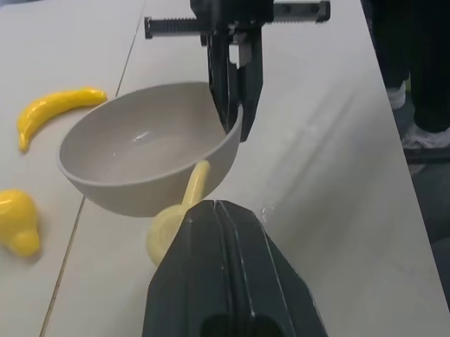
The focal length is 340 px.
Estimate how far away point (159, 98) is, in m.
0.275
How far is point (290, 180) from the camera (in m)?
0.370
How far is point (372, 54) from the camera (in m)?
0.446
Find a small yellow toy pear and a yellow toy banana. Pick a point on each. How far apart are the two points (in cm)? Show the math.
Small yellow toy pear: pixel (6, 221), depth: about 34.2 cm
Yellow toy banana: pixel (55, 108), depth: about 47.9 cm
Offset across the image: about 14.6 cm
Depth offset = 47.9 - 34.2 = 13.7 cm
Total distance = sqrt(offset across the image^2 + depth offset^2) = sqrt(14.6^2 + 13.7^2) = 20.0 cm
